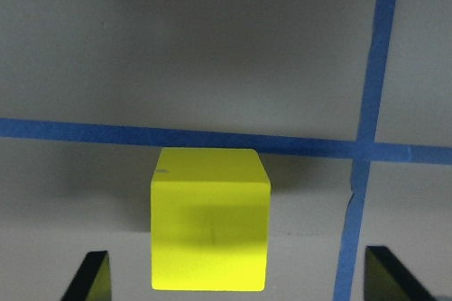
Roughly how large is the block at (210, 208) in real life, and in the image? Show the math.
True span ≈ 6.3 cm
Endpoints: (210, 149), (210, 290)
Span in pixels = 290 - 149 = 141 px
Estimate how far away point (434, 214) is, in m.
0.221
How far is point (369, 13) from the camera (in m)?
0.202
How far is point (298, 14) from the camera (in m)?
0.201
